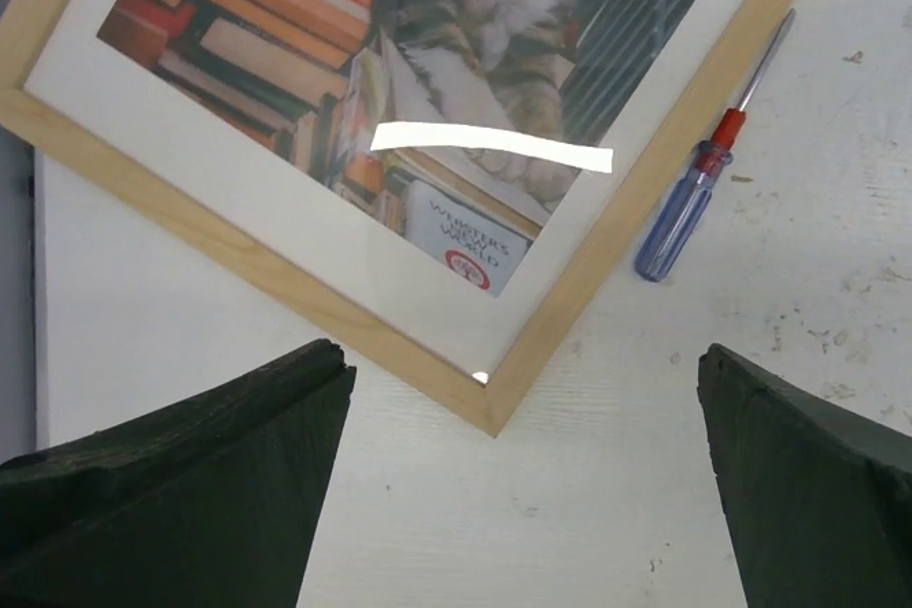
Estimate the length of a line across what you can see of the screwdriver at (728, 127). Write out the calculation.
Actual size ≈ 16.6 cm
Endpoints: (645, 279), (793, 10)
Size in the image = √((793 − 645)² + (279 − 10)²) = 307 px
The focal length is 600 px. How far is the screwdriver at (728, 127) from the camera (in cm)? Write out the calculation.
Depth = focal length × actual size ÷ size in the image = 600 × 16.6 ÷ 307 = 32.4 cm
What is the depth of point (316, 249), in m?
0.331
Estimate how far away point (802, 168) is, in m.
0.338
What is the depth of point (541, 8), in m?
0.317
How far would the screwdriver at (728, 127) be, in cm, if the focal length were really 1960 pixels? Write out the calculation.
Depth = focal length × actual size ÷ size in the image = 1960 × 16.6 ÷ 307 = 106.0 cm
